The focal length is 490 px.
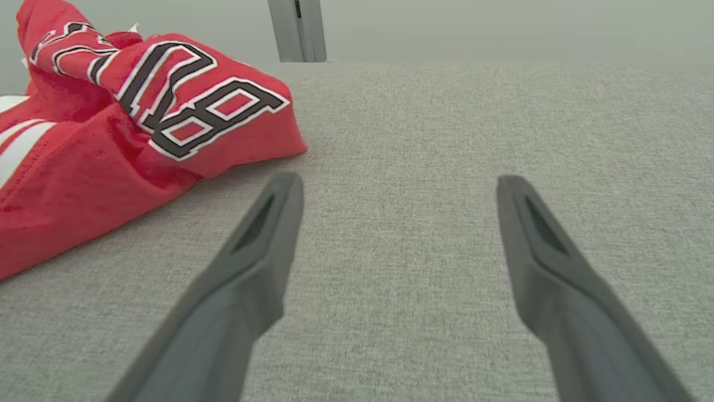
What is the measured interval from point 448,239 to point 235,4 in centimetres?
59.2

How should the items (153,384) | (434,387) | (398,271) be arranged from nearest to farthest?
(153,384)
(434,387)
(398,271)

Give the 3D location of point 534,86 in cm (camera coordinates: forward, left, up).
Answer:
(37.3, -14.0, 9.0)

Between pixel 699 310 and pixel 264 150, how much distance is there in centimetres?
22.3

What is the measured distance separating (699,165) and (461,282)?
0.571 ft

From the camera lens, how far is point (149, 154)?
245 mm

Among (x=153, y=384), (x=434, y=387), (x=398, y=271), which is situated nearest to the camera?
(x=153, y=384)

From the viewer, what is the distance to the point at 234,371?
76mm

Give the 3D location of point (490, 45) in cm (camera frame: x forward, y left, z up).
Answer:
(69.5, -19.7, 22.8)

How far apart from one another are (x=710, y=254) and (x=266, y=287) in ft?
0.762

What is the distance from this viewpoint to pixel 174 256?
0.249 metres

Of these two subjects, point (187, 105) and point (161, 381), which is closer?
point (161, 381)

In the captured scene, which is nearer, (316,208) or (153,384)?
(153,384)

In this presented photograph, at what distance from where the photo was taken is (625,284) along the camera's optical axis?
218 millimetres

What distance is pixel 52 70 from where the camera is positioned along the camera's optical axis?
0.258 metres

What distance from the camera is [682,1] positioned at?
623mm

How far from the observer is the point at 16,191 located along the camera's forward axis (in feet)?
0.744

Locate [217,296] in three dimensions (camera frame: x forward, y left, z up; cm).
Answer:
(7.9, 2.2, -1.5)

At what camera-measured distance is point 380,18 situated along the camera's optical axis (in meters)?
0.689

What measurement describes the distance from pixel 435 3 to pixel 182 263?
0.556 meters

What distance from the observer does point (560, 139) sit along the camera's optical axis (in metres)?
0.304

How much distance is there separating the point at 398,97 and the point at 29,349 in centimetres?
26.3

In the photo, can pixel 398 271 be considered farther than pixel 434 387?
Yes
